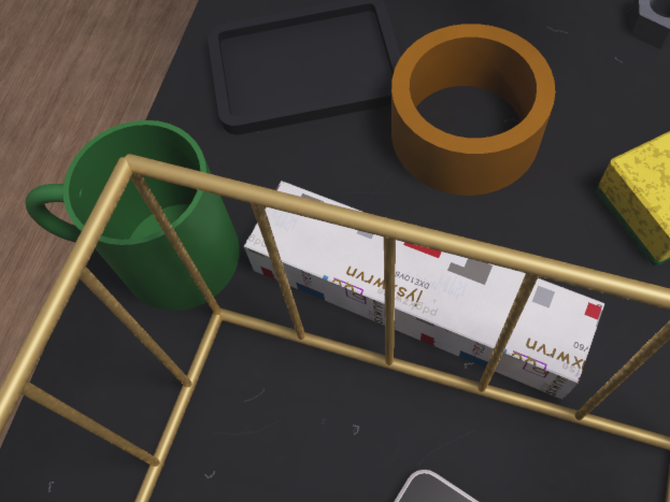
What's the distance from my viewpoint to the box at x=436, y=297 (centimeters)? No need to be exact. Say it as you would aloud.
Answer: thirty-nine centimetres
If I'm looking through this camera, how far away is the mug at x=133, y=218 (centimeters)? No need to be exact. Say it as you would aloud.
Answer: forty-five centimetres
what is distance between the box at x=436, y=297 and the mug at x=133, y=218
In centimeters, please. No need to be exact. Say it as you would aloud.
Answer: twenty centimetres
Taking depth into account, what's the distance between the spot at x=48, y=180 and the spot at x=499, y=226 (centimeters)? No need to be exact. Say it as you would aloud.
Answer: one hundred twenty-one centimetres
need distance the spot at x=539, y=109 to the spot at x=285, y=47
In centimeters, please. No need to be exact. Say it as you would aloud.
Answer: nineteen centimetres
